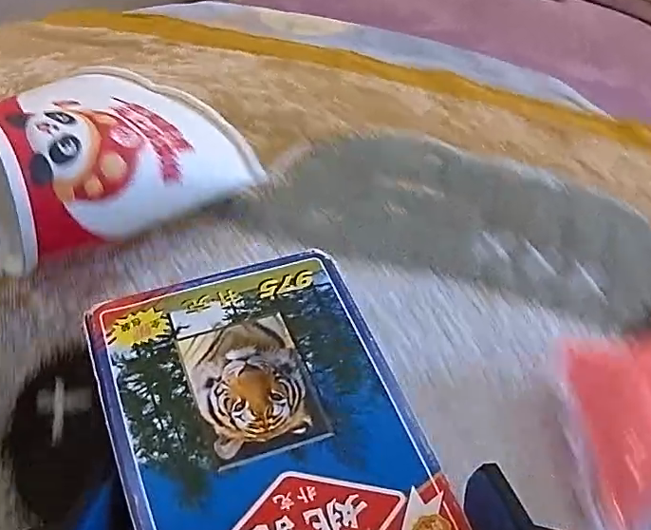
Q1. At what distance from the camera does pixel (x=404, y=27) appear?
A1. I'd say 32.4 in.

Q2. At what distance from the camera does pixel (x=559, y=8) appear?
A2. I'd say 41.5 in.

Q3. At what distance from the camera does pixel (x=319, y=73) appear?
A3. I'd say 9.9 in.

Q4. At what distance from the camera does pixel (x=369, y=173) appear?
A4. I'd say 7.9 in.

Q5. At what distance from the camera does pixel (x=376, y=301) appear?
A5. I'd say 6.5 in.

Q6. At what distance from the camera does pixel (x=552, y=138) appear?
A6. I'd say 9.0 in.

